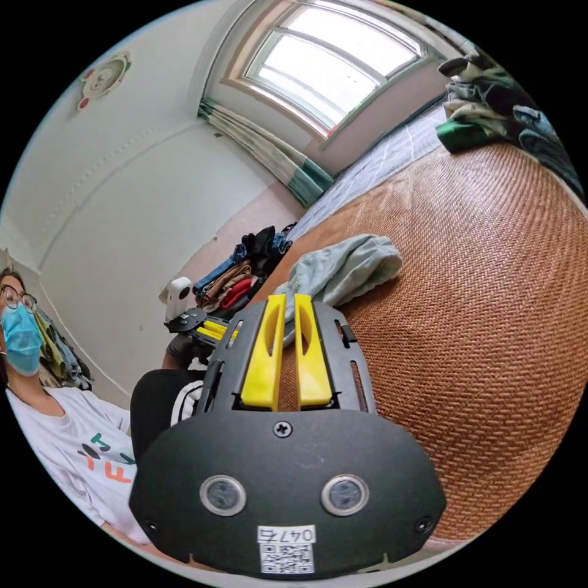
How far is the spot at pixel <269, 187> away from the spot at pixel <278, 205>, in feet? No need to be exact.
1 foot.

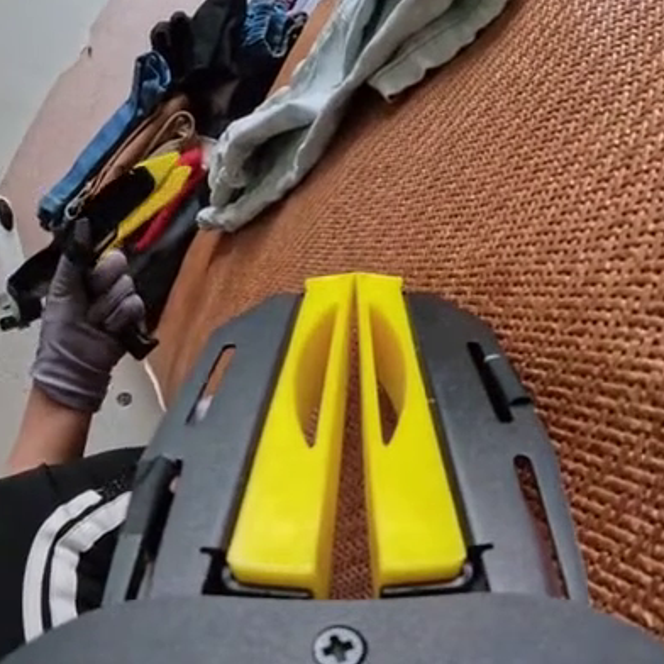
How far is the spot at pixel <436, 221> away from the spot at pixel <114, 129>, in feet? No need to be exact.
3 feet.

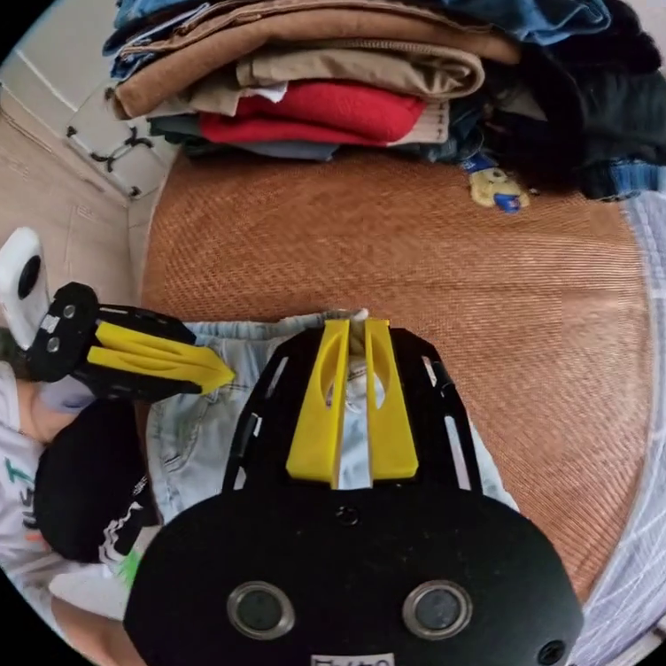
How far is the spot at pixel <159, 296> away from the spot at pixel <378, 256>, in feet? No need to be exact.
1 foot.

